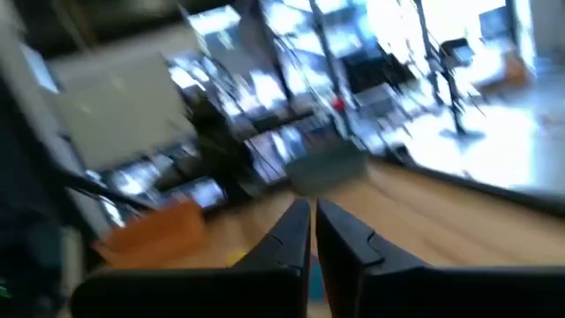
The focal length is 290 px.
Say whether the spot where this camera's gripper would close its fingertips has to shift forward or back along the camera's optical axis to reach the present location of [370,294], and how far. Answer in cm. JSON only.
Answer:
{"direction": "back", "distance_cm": 5.5}

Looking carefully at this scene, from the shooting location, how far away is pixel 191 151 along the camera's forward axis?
58.6 cm

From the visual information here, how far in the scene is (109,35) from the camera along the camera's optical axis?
8.989ft

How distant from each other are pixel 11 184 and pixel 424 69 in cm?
326.6

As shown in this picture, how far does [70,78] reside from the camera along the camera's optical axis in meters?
2.67

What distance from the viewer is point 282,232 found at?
0.248 ft

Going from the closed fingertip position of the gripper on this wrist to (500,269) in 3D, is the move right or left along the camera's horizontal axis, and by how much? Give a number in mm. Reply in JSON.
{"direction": "right", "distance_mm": 16}

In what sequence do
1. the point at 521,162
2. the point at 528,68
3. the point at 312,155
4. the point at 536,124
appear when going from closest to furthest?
1. the point at 312,155
2. the point at 521,162
3. the point at 536,124
4. the point at 528,68

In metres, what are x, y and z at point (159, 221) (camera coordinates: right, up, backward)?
(-0.305, -0.147, -0.679)

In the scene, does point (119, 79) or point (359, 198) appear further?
point (119, 79)

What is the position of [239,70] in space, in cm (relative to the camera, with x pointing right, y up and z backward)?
(-49.8, 92.7, -298.1)

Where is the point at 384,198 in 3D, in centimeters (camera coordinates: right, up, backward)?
(18.1, -7.3, -53.6)

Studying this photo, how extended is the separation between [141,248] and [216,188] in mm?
231

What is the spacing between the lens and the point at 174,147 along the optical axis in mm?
3026

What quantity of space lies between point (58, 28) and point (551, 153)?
13.885 ft

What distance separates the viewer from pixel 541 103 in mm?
3047

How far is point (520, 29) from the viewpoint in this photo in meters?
3.61

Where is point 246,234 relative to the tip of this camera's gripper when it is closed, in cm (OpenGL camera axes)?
(-9.3, -13.3, -46.8)

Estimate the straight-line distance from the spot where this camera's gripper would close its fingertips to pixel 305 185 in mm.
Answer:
533

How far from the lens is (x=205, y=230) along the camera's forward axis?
0.67 m

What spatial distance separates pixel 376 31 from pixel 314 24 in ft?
2.40

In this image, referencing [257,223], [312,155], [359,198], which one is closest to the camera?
[359,198]

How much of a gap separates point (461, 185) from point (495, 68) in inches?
166.80

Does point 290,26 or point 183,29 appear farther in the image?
point 290,26

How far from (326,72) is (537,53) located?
280.7cm

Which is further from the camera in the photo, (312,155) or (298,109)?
(298,109)

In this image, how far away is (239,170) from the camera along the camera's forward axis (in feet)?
2.50
